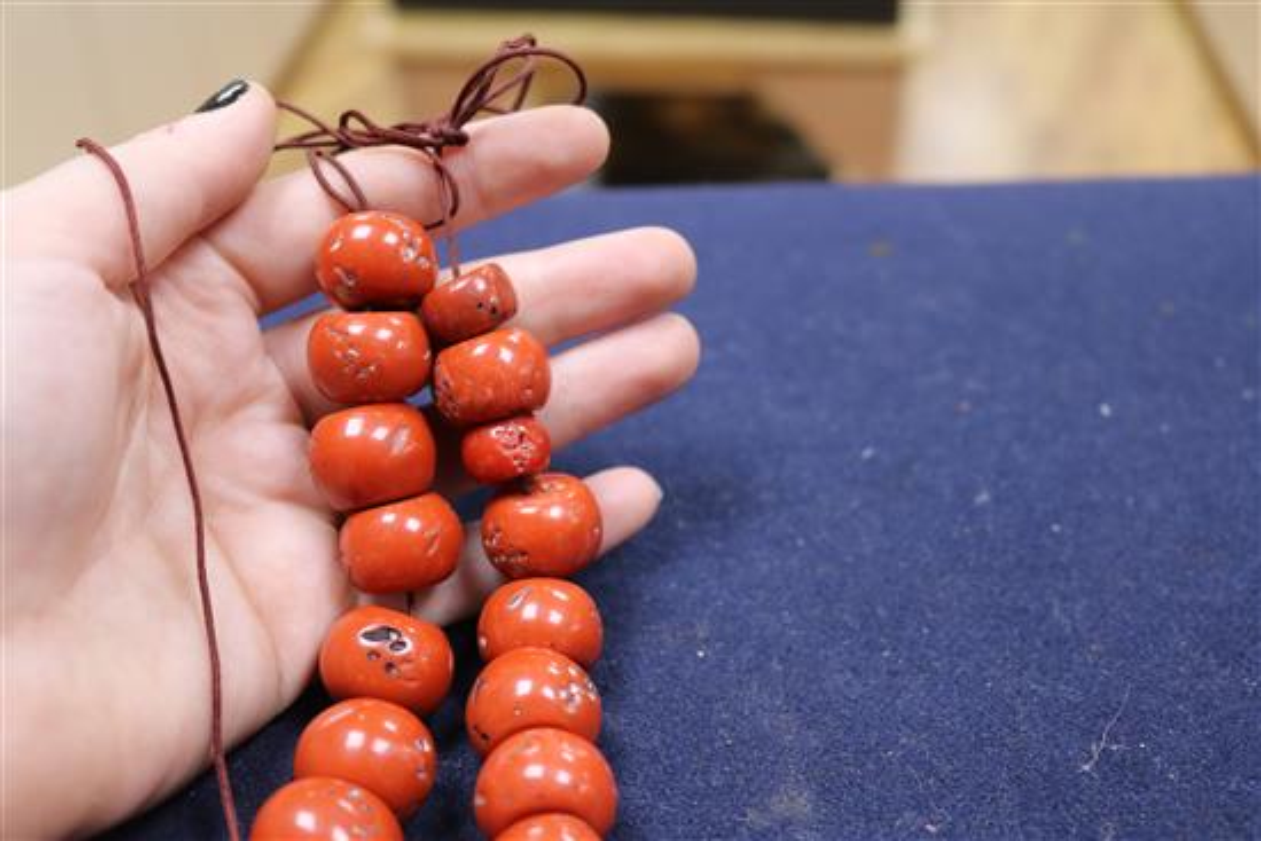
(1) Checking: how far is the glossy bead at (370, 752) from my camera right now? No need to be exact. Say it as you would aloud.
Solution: Three hundred twelve millimetres
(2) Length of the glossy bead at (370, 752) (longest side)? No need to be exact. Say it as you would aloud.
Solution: Twenty-four millimetres
